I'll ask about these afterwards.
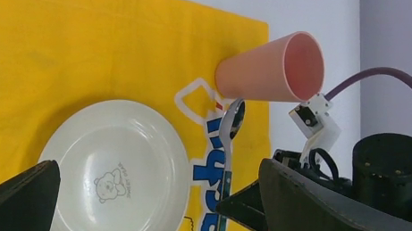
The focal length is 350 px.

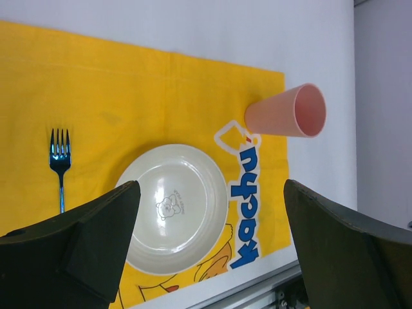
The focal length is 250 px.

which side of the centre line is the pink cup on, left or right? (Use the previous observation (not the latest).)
right
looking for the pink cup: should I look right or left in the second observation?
right
